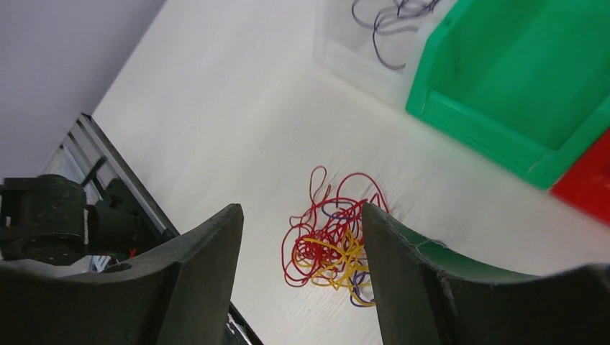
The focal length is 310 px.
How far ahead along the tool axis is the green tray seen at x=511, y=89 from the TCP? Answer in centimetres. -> 14.0
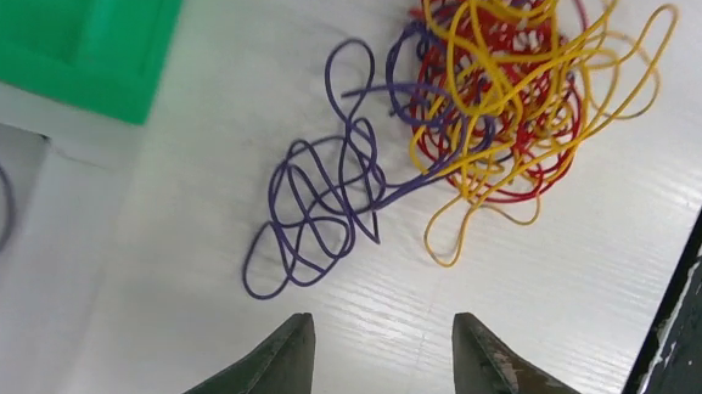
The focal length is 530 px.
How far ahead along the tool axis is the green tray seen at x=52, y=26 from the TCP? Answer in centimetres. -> 10.7
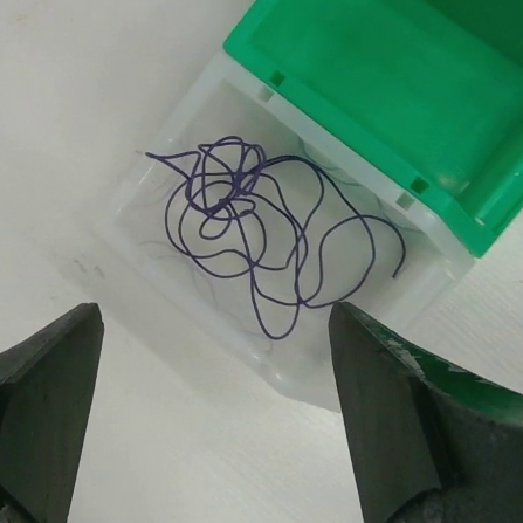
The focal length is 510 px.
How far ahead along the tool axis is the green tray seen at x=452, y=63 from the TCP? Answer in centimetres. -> 20.4
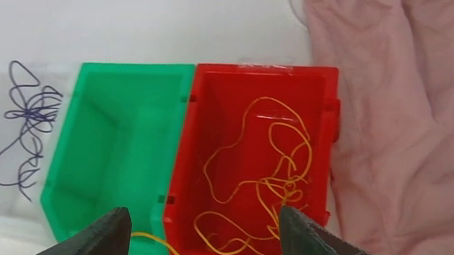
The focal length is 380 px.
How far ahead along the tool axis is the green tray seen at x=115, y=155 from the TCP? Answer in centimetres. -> 20.1
